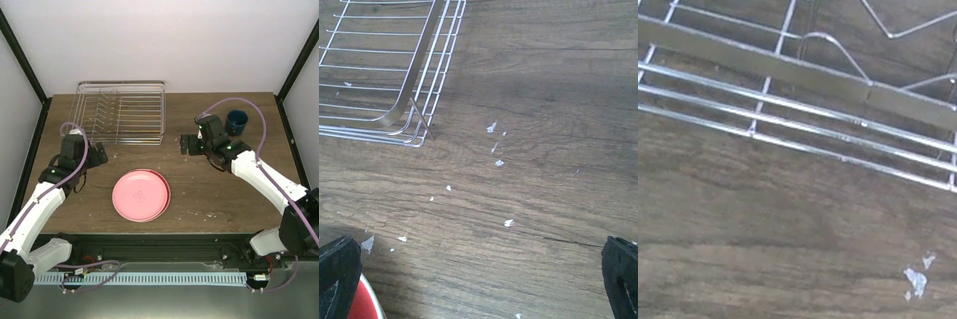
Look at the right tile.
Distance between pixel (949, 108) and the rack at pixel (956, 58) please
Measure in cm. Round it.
19
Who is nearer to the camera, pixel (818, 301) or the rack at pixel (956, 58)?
pixel (818, 301)
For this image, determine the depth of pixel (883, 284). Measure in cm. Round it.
29
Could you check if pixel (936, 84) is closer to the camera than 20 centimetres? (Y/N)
N
